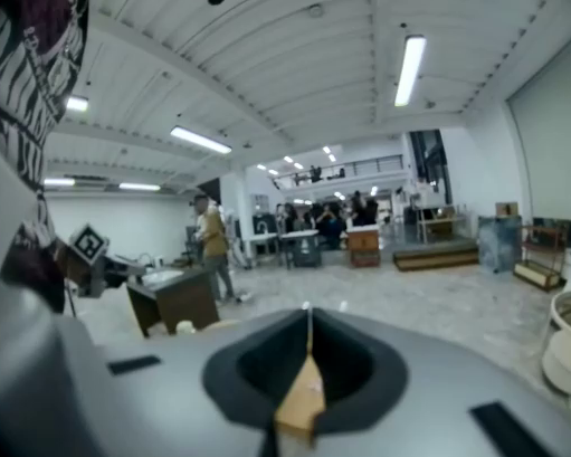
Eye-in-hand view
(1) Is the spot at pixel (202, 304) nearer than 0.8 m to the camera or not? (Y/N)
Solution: N
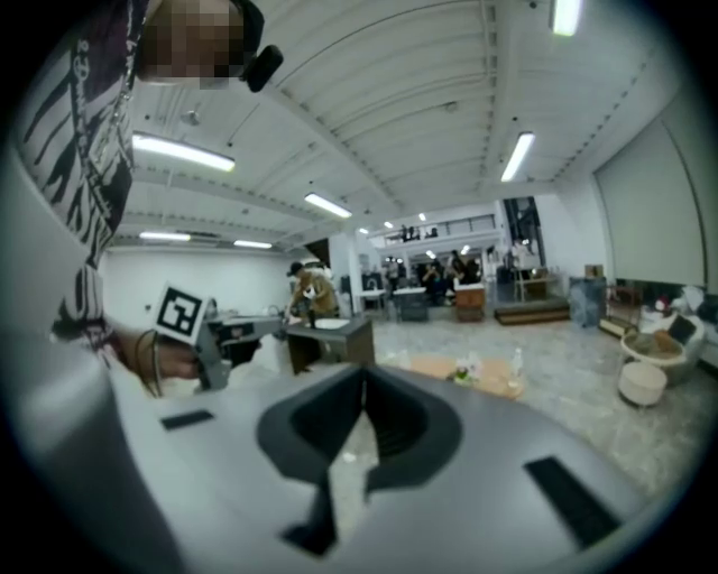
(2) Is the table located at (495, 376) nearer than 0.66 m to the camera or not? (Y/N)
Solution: N
